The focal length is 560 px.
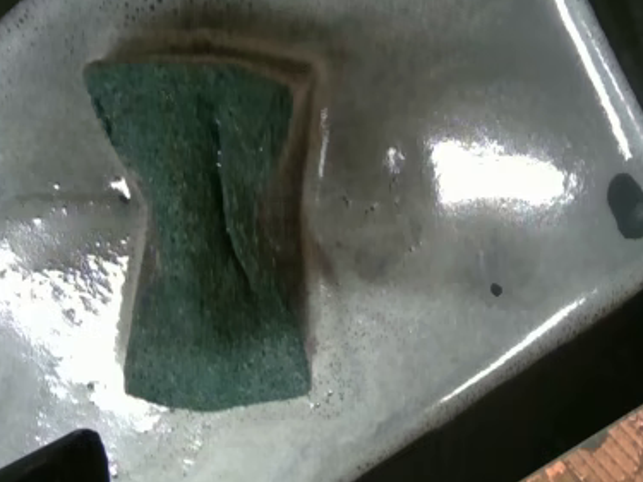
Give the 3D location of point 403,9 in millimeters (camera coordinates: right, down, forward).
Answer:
(22, -60, 146)

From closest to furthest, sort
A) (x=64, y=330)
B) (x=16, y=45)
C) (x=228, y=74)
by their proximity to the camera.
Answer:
(x=228, y=74) → (x=16, y=45) → (x=64, y=330)

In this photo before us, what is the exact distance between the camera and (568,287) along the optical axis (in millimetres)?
173

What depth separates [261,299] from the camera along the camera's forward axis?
15.3cm

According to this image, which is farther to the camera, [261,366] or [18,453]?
[18,453]

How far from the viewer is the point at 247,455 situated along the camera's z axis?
194 millimetres

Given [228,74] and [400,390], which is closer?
[228,74]

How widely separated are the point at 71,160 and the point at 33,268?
0.116 ft

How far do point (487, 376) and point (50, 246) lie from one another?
0.465 ft

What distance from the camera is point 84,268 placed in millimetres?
170

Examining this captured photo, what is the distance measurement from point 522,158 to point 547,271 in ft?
0.126

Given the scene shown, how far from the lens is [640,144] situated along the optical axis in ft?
0.517

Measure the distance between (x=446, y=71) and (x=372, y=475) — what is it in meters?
0.137

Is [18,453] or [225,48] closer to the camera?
[225,48]

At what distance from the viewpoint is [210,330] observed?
146 millimetres

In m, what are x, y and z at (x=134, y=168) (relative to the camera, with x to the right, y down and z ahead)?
(-0.043, -0.017, 0.136)

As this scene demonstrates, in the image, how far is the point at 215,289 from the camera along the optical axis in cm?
14.5

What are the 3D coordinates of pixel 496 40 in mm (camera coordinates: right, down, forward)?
(47, -54, 149)

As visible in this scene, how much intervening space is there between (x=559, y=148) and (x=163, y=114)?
0.109 meters

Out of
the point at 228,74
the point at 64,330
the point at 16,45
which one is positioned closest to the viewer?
the point at 228,74

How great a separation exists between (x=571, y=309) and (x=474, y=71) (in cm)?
8.4

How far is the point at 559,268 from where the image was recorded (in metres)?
0.171

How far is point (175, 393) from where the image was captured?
15.3 cm
